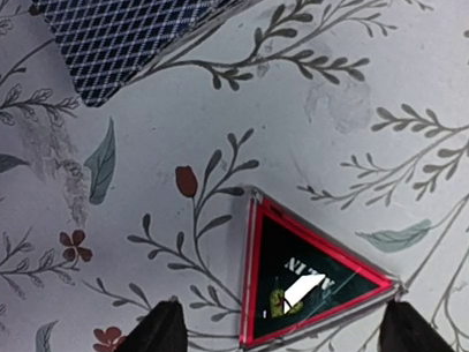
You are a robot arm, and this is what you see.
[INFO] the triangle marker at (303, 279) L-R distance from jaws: Right by 0.7 cm.
